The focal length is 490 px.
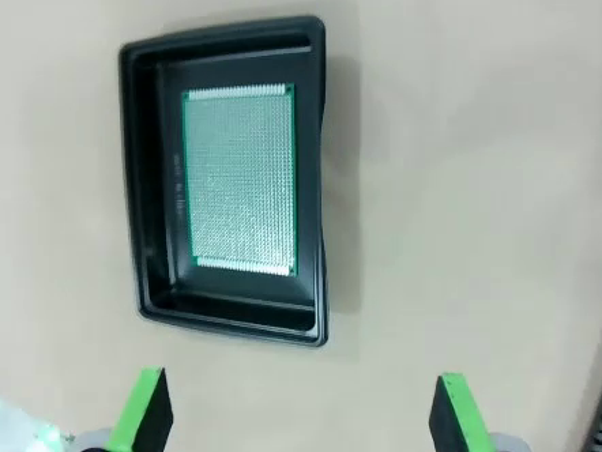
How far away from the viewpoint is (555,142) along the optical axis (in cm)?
23.8

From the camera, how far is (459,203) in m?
0.27

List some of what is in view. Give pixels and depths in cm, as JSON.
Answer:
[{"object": "BCB", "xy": [240, 181], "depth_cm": 31.1}, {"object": "ESD tray", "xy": [146, 181], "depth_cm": 31.5}]

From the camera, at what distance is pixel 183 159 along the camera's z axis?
323mm

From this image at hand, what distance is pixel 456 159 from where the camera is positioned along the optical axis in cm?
26.1

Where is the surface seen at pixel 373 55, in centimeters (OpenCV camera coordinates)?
(4.2, -9.8, 26.5)

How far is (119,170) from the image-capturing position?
1.141 ft

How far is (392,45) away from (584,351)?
21.3 centimetres

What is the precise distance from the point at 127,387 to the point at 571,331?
0.35 m

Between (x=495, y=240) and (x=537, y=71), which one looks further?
(x=495, y=240)

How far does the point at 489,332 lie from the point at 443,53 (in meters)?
0.16

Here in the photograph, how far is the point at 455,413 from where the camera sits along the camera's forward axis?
0.362ft

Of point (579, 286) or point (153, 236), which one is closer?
point (579, 286)

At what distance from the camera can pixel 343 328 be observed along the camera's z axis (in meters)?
0.31

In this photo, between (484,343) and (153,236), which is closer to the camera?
(484,343)

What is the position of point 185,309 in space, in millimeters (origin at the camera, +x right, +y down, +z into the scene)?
(-78, 57, 322)

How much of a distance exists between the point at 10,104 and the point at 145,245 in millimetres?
214

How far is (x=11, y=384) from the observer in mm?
480
